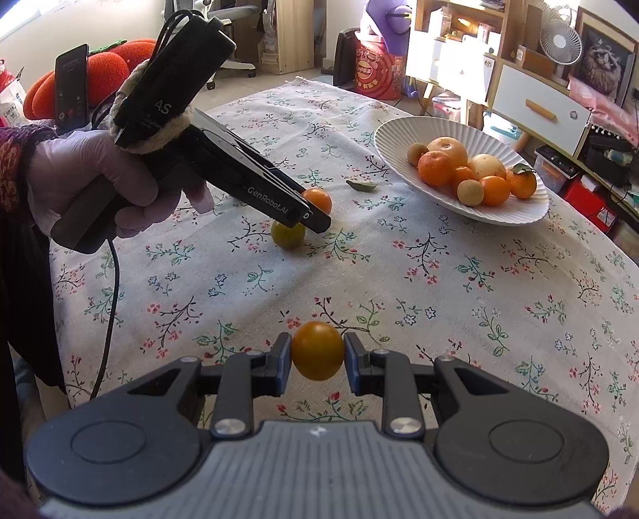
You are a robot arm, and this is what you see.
Operator: Is the gap between the camera and point (527, 176) smaller than 20 inches? Return a boolean.
Robot: True
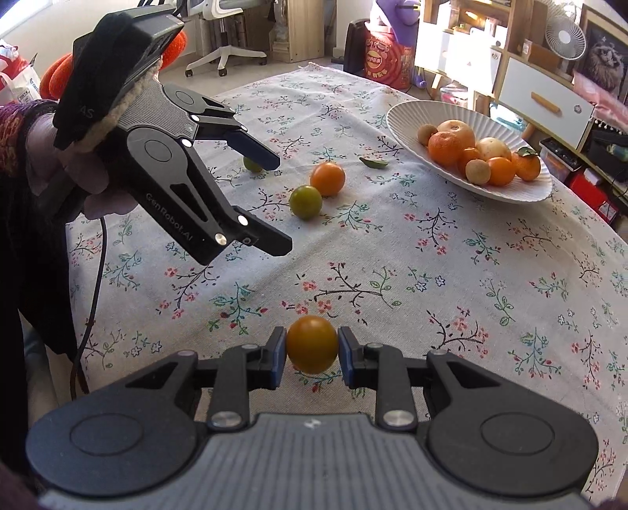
Operator: Is the gap between the camera and point (418, 319) smaller than 5 inches? Return a boolean.
Robot: False
